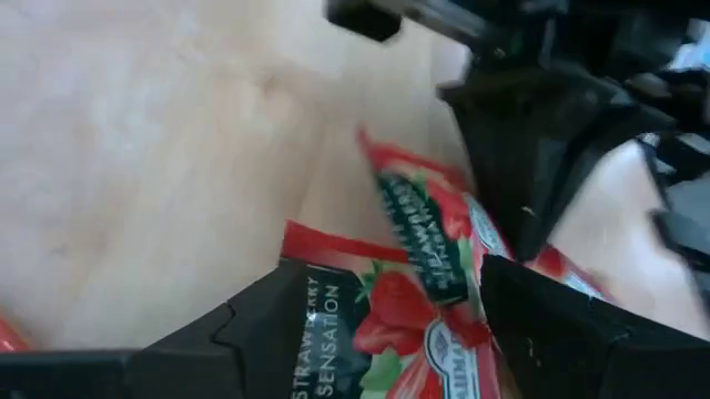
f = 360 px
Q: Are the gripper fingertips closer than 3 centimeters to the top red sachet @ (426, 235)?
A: Yes
